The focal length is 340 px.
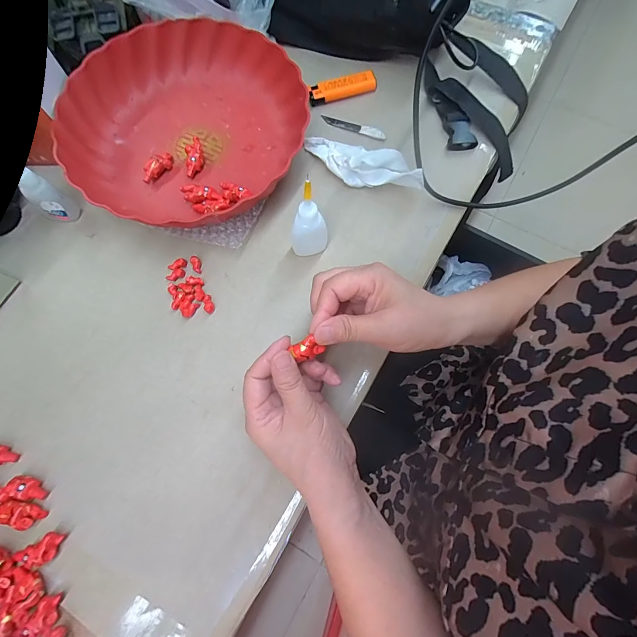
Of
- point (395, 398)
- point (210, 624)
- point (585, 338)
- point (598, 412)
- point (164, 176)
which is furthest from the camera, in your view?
point (395, 398)

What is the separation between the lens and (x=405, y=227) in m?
0.36

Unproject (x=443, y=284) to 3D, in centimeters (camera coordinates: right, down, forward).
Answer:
(39.1, -10.7, 106.4)

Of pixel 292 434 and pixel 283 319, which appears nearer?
pixel 292 434

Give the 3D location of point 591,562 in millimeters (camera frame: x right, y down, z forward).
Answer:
(122, 109, 152)

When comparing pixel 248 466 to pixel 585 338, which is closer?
pixel 585 338

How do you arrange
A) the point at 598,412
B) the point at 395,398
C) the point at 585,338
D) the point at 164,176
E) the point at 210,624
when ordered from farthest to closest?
the point at 395,398 > the point at 164,176 > the point at 210,624 > the point at 585,338 > the point at 598,412

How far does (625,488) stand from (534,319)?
0.377ft

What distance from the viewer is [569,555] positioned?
0.519 feet

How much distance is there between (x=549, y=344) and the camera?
230mm

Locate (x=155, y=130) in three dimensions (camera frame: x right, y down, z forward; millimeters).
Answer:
(-187, -216, 392)

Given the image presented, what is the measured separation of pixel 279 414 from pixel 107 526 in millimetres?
173

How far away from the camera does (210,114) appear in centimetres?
39.5

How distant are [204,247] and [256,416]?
190 millimetres

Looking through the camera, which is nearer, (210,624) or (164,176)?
(210,624)

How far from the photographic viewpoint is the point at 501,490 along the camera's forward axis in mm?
201

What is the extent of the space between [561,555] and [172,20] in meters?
0.55

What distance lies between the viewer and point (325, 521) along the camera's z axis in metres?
0.24

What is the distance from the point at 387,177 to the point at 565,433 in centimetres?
27.0

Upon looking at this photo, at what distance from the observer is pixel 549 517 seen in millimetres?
177

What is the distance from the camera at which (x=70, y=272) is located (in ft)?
1.16

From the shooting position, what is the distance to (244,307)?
1.067ft

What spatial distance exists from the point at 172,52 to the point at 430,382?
1.615 ft
